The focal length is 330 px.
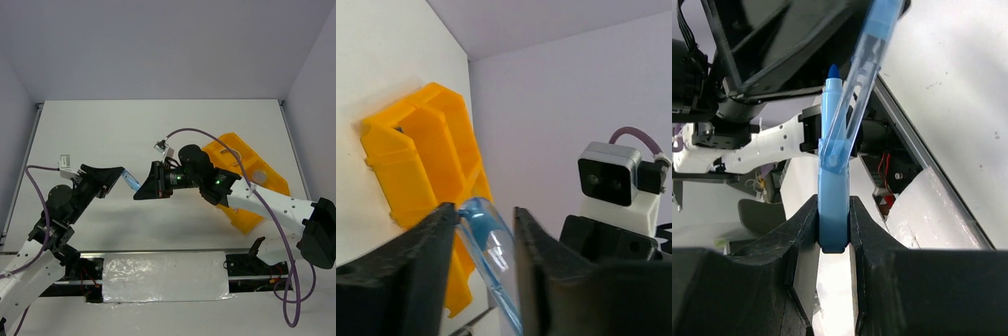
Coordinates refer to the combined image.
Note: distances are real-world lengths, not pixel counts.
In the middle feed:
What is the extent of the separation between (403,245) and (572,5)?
0.842m

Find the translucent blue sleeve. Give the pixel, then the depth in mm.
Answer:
(489, 249), 149 mm

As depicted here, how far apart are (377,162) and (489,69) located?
0.619m

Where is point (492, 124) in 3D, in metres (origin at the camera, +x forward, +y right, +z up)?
(0.937, -0.033, 0.122)

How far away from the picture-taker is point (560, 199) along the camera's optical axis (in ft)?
2.788

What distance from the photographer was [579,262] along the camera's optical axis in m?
0.083

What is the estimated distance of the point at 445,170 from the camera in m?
0.548

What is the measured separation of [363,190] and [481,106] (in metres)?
0.582

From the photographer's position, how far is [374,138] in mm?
426

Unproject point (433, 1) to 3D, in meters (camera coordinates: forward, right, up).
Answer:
(0.737, -0.159, 0.376)

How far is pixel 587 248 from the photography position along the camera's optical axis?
0.779 feet

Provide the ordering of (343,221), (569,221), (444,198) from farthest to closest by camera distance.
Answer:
(444,198) > (343,221) > (569,221)

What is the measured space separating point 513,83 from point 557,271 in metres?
0.907

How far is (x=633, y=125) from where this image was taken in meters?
0.832

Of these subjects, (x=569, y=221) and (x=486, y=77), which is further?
(x=486, y=77)

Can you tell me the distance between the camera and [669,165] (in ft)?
0.789

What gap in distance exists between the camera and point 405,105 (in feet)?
1.619

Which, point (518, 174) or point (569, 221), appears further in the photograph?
point (518, 174)
